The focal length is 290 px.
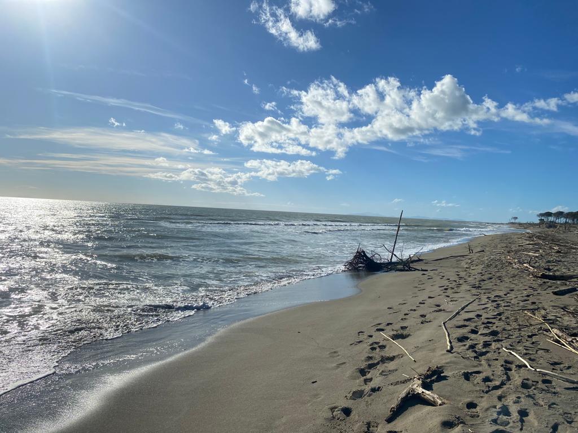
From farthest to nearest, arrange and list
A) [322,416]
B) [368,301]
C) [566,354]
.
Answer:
[368,301] > [566,354] > [322,416]

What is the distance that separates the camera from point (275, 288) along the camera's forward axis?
11109 millimetres

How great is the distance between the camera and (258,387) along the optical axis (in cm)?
420

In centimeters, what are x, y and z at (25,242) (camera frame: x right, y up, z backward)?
(-1901, -189, -2111)

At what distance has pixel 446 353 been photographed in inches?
166

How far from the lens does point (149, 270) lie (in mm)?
13258

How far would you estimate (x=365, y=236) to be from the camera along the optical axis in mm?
38719

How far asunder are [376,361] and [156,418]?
10.2 feet

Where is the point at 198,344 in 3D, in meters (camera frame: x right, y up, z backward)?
(-1.85, -2.61, -5.98)

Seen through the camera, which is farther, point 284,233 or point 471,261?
point 284,233

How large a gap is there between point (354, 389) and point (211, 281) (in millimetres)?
8886

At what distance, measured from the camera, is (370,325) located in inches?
253

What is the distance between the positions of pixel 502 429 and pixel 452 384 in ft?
2.78

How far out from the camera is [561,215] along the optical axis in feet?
247

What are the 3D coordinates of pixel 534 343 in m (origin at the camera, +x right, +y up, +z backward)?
(3.67, -1.89, -4.37)

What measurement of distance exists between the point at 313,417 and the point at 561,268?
1176 cm

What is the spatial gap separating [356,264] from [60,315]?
1261cm

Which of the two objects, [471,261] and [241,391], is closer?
[241,391]

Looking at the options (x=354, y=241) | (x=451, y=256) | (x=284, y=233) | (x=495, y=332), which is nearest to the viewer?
(x=495, y=332)

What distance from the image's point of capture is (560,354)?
3953 millimetres

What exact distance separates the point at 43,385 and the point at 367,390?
466 cm

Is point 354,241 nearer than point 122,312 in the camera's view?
No

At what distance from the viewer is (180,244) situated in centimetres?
2303
